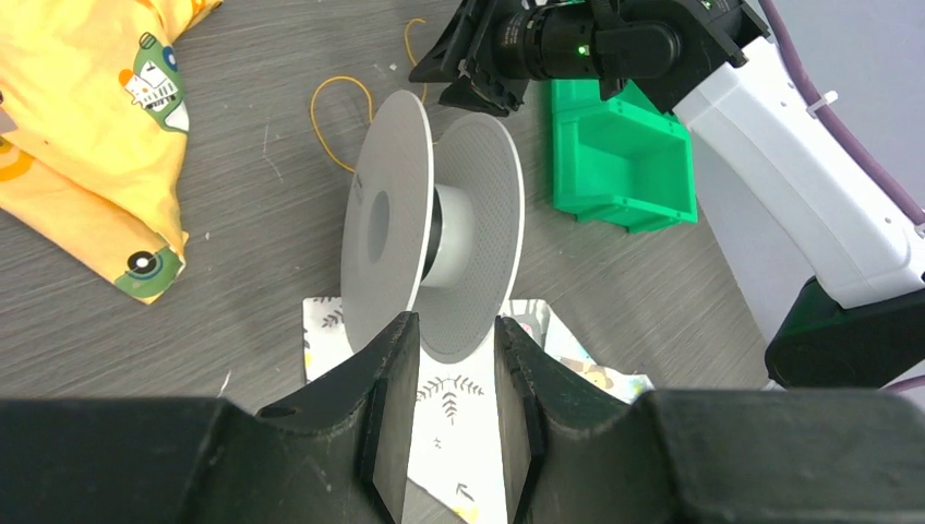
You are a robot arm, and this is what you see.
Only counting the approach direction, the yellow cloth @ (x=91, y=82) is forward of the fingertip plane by 10 in.
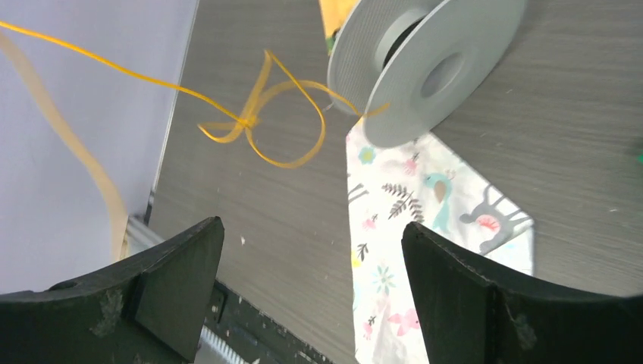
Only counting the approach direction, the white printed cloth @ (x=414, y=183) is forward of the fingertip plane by 8 in.
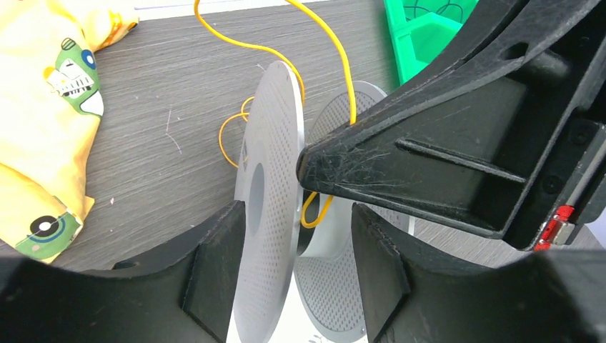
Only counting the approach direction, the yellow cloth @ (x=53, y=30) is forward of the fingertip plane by 8 in.
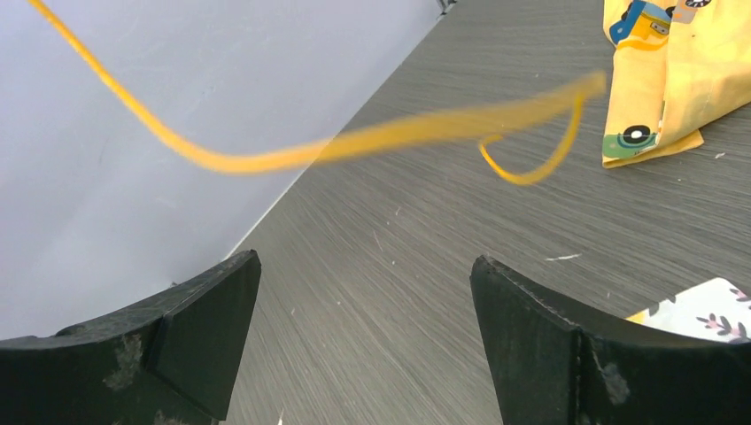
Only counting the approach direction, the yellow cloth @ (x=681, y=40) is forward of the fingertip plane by 9 in.
